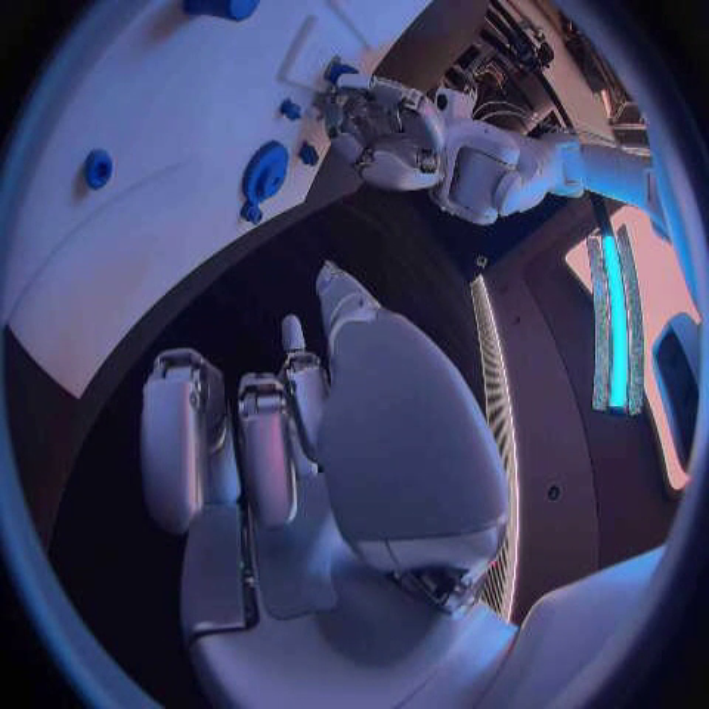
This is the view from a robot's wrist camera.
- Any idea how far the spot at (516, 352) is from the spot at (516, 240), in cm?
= 133.1
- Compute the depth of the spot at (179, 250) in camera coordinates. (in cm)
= 14.1
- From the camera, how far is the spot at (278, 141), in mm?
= 161
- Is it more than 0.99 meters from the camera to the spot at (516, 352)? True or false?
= true
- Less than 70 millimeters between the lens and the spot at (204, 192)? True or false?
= false
